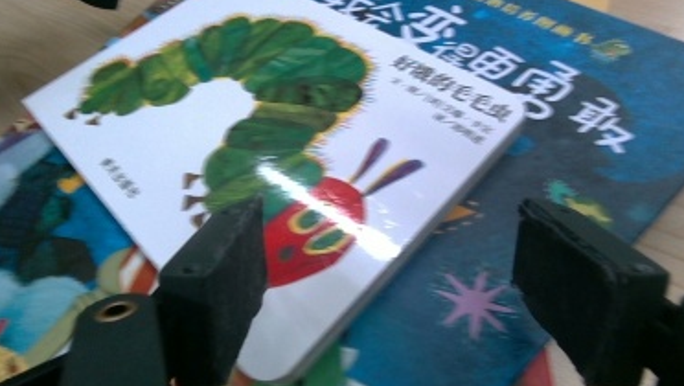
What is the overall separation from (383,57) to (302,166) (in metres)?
0.060

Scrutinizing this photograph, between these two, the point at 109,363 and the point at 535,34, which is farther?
the point at 535,34

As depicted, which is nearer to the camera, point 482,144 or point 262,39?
point 482,144

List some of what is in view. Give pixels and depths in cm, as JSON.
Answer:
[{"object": "dark blue book", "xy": [576, 98], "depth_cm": 15.3}, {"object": "white caterpillar book", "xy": [245, 136], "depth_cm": 15.3}]

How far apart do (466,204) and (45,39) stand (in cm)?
34.1

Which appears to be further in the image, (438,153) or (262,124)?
(262,124)

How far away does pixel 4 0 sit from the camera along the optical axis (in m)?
0.362

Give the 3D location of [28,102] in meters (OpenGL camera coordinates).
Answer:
(-0.148, 0.043, -0.195)

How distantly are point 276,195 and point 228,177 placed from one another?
0.021 meters

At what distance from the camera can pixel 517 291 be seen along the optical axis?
0.375 ft

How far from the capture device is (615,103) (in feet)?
0.485

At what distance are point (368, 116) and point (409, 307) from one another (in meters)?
0.070

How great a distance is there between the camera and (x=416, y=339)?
0.113 metres

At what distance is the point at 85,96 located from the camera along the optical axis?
187 millimetres

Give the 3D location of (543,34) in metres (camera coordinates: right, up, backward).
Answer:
(0.091, 0.072, -0.177)

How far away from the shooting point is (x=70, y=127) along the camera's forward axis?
0.178 m

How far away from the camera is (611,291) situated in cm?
6.2

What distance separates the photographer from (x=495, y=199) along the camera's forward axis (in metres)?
0.134
